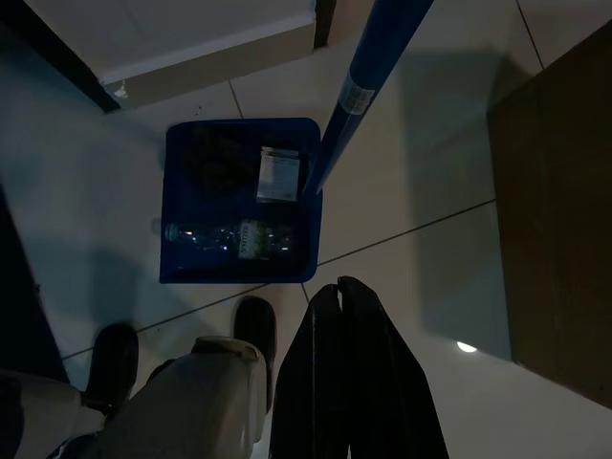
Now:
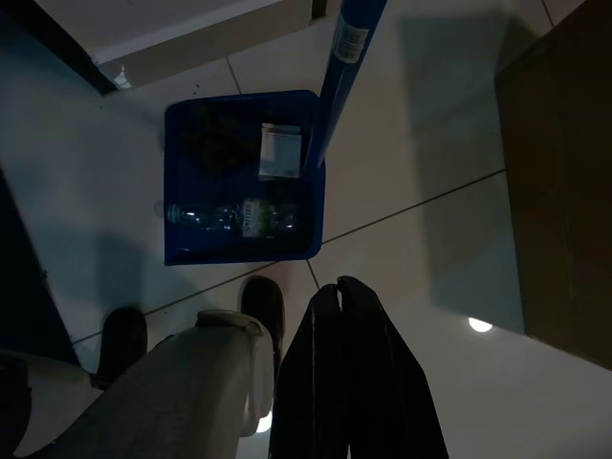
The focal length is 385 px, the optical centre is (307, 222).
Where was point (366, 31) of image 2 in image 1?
[373, 91]
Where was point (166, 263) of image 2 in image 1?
[161, 281]
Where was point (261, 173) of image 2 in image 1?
[259, 195]
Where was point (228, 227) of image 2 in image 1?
[224, 247]
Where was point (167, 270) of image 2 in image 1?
[162, 287]
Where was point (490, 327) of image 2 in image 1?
[478, 353]
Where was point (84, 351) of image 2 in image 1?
[74, 367]
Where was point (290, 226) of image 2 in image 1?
[286, 248]
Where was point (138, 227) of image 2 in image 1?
[134, 243]
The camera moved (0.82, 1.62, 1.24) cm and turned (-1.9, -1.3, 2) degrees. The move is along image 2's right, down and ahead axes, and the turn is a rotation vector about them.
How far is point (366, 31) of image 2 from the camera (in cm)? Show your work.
In image 1: (373, 91)
Lens distortion: small
Without the rotation = (373, 91) rotated by (1.9, 1.3, -2) degrees = (378, 74)
Parallax in y = 74 − 31 = 43 px
Pixels from centre = 74 − 222 = -148 px
Depth = (focal length × move down − pixels from centre × move ahead) ÷ parallax = (385 × 1.62 − (-148) × 1.24) ÷ 43 = (623.7 − (-183.52)) ÷ 43 = 807.22 ÷ 43 = 18.8 cm
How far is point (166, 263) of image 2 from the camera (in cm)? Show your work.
In image 1: (161, 281)
Lens distortion: small
Without the rotation = (161, 281) rotated by (1.9, 1.3, -2) degrees = (173, 272)
Parallax in y = 272 − 263 = 9 px, too small to triangulate
Depth by eye ≈ 64.0 cm
